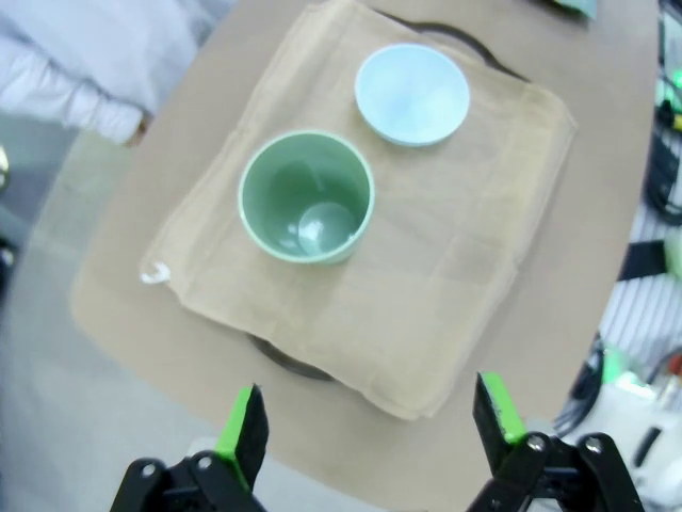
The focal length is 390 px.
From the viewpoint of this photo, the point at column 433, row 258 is 38 centimetres away.
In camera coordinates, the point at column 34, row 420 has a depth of 123 centimetres.
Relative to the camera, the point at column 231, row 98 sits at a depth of 42 centimetres.
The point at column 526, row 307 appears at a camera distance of 39 centimetres.
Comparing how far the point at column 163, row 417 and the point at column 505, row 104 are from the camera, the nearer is the point at column 505, row 104.
